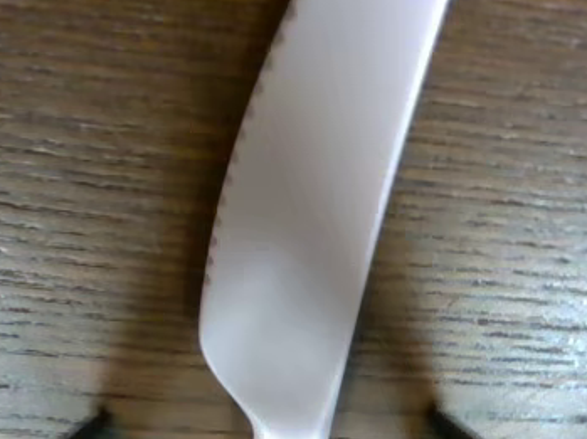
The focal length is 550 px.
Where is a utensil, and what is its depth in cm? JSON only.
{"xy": [322, 137], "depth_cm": 6.7}
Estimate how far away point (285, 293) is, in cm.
7.8
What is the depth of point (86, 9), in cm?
6.2
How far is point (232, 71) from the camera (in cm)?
6.5
